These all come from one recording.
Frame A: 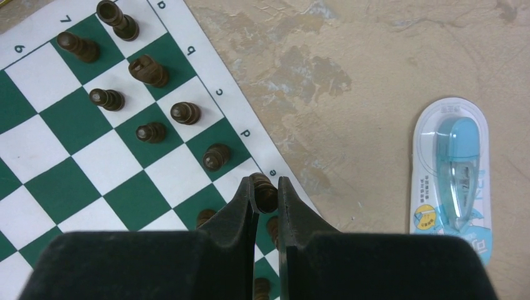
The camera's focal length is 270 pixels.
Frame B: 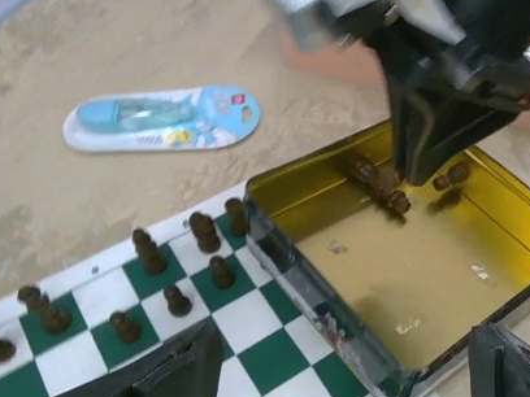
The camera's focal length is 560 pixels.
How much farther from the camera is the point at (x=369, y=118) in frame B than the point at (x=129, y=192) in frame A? 30.1 centimetres
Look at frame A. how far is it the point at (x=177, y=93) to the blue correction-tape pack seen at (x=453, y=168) 22.6 centimetres
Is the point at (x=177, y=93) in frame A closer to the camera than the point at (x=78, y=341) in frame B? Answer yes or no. yes
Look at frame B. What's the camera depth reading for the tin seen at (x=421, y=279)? 38.9 centimetres
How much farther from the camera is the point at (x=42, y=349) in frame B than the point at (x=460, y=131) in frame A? 19.1 centimetres
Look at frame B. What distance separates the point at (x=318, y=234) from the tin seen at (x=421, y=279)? 8.4 centimetres
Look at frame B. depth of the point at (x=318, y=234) 42.1 centimetres
